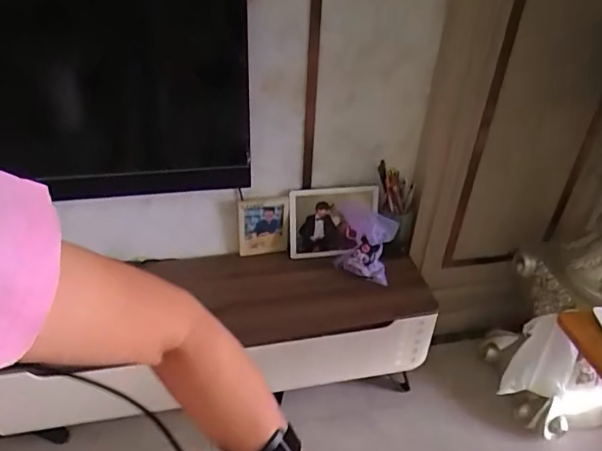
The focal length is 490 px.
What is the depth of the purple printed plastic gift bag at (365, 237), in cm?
150.4
